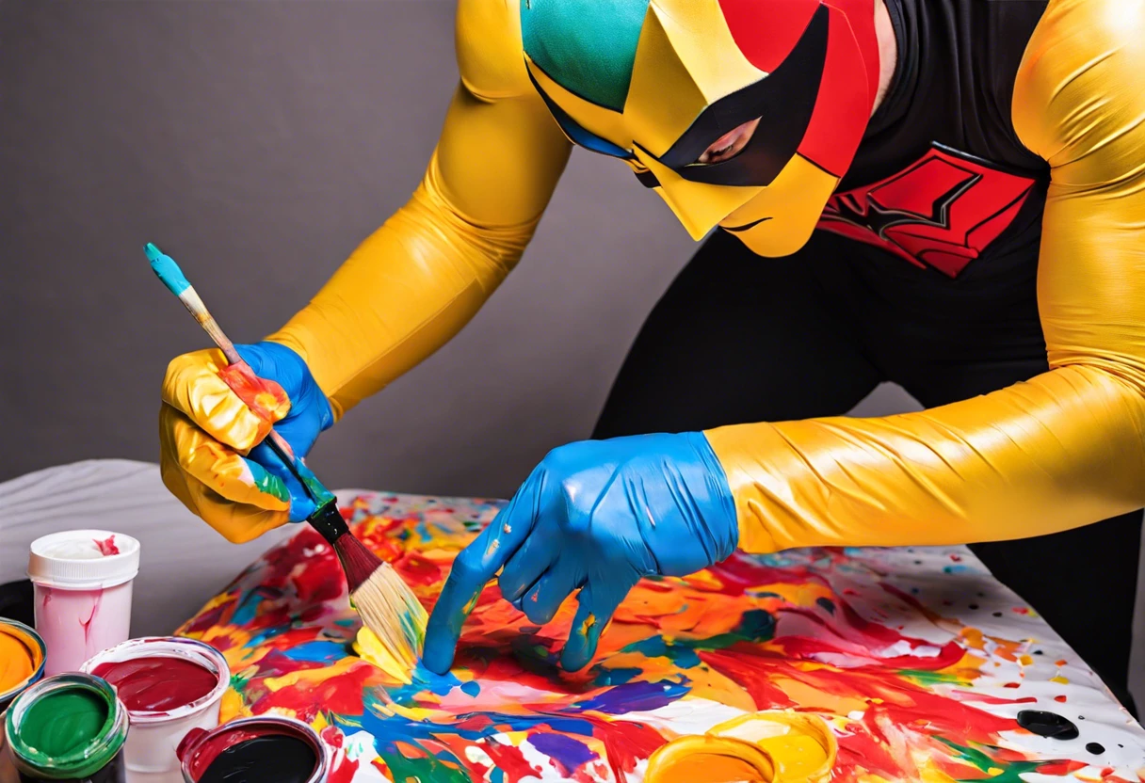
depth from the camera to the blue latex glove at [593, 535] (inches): 32.4
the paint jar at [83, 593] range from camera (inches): 31.8
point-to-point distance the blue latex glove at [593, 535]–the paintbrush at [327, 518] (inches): 6.4
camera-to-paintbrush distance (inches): 34.7
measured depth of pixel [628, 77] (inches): 30.9
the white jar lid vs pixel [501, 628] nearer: white jar lid
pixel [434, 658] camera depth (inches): 34.2
